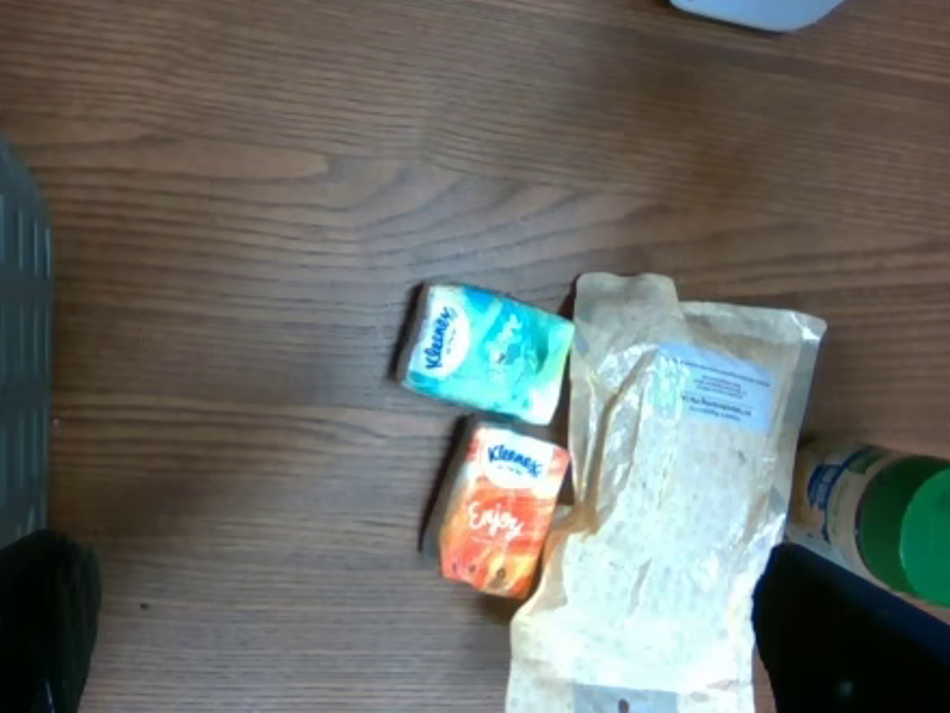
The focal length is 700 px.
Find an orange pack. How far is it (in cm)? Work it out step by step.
Position in the image: (495, 504)
Endpoints: (473, 584), (517, 435)
Apparent size = sqrt((517 - 473)^2 + (584 - 435)^2) = 155 px
Actual size: about 7.4 cm
Distance from the camera = focal length * actual size / apparent size = 700 * 7.4 / 155 = 33.4 cm
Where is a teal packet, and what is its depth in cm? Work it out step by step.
Position in the image: (482, 359)
Endpoints: (410, 331), (563, 371)
Apparent size = sqrt((563 - 410)^2 + (371 - 331)^2) = 158 px
Actual size: about 7.6 cm
Distance from the camera = focal length * actual size / apparent size = 700 * 7.6 / 158 = 33.7 cm
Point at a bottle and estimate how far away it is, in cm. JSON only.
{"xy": [907, 517], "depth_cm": 31.1}
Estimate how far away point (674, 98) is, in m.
0.379
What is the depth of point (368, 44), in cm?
34.5
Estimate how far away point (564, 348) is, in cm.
33.5
